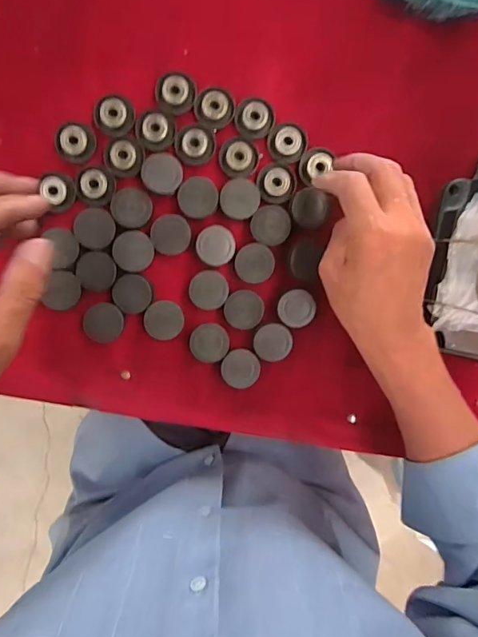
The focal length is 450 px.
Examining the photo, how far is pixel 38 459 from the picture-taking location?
1131 millimetres

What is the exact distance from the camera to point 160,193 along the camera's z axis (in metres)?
0.370

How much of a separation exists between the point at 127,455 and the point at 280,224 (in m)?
0.305

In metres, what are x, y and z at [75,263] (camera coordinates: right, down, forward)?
(-0.134, -0.045, 0.367)

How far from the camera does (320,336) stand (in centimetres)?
40.4

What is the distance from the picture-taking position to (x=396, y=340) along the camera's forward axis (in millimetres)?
313

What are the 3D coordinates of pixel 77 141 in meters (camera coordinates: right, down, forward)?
(-0.132, -0.144, 0.364)

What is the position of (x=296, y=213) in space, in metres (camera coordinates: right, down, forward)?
(0.048, -0.086, 0.367)

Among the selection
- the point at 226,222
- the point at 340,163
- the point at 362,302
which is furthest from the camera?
the point at 226,222

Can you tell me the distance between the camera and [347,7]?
361 mm

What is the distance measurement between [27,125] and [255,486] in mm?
389

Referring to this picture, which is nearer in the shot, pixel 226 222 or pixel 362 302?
pixel 362 302

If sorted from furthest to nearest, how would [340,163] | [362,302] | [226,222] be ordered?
[226,222], [340,163], [362,302]

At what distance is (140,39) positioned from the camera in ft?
1.202

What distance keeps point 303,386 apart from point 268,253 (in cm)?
12.5

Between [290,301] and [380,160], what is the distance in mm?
130

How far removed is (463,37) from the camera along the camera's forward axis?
372mm

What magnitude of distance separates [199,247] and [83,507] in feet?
1.064

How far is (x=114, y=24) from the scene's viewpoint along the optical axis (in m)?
0.365

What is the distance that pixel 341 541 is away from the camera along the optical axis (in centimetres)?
49.6

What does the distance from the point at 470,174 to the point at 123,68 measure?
308 millimetres

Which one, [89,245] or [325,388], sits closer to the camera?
[89,245]
